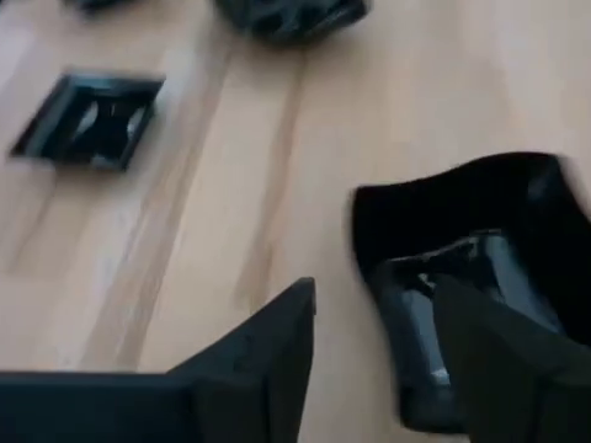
The front-to-back separation from the point at (385,265) back to the point at (230,52) is 3 inches.
In this image, the depth of the point at (361,74) is roughly 9 inches.
The camera depth at the point at (399,134) is 8 inches.
A straight line from the point at (385,265) to the point at (399,134) would be 3 inches long.
The real-world distance between the point at (488,307) and the point at (361,74) is approximately 7 inches.
In this image, the depth of the point at (488,307) is roughly 3 inches.
